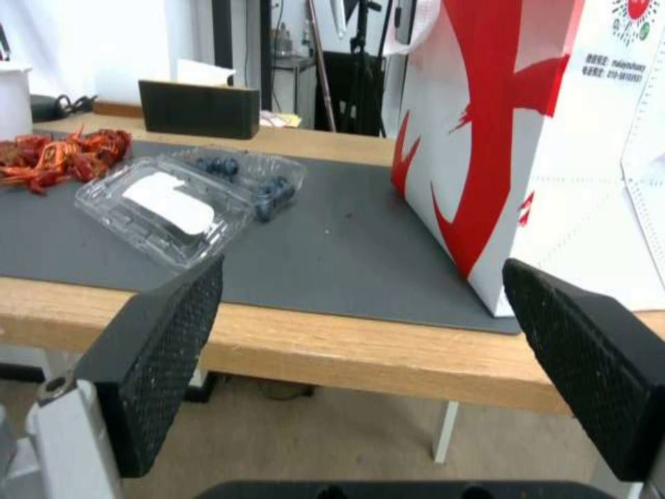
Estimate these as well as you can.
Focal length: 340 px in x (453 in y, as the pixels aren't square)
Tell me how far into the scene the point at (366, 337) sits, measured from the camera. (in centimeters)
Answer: 26.8 cm
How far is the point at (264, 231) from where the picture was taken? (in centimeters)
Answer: 39.3 cm
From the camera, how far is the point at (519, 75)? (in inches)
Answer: 10.1 in
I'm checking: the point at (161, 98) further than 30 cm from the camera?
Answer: yes
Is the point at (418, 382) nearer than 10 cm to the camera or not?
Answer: no
